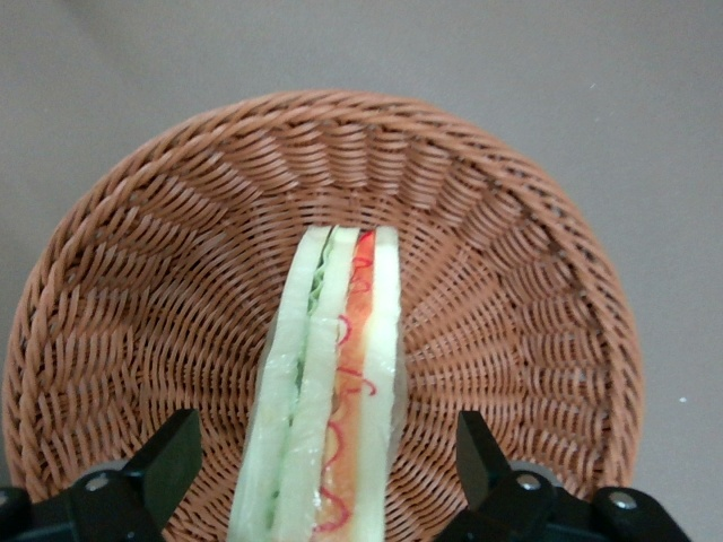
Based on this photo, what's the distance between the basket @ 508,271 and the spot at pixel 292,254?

0.116 m

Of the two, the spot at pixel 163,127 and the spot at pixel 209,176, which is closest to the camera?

the spot at pixel 209,176

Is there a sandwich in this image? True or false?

true

